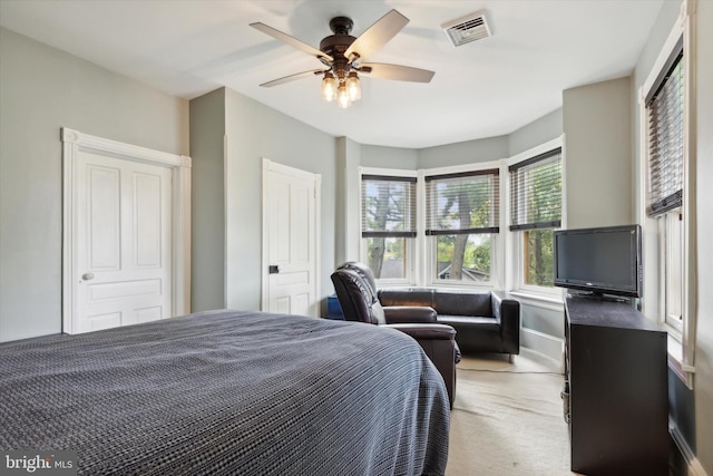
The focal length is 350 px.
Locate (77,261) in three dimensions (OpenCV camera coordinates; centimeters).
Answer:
(-211, 18, 268)

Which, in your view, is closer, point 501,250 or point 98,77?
point 98,77

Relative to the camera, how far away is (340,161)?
4.71m

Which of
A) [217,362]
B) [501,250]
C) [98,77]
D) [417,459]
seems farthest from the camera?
[501,250]

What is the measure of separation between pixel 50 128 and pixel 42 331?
144cm

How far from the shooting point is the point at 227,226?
127 inches

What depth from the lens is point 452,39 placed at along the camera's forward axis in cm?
242

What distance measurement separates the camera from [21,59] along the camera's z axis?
7.89 feet

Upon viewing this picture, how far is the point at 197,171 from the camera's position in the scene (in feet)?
11.2

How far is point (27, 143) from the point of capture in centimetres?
242

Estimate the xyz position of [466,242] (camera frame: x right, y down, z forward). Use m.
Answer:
(1.51, 0.06, 4.89)

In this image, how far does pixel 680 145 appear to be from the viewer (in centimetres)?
193

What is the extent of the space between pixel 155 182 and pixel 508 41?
314cm

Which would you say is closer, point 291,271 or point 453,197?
point 291,271

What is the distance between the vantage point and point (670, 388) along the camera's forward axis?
1.93 metres

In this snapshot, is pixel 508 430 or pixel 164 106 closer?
pixel 508 430

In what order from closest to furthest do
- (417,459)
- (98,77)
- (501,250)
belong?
(417,459)
(98,77)
(501,250)

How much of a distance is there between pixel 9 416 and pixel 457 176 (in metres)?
4.82

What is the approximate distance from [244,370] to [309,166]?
11.2ft

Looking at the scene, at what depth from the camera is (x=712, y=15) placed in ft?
4.69

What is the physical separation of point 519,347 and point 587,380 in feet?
6.82

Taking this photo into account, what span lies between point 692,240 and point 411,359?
1368mm

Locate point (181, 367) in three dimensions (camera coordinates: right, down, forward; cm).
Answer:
(-55, 41, 112)
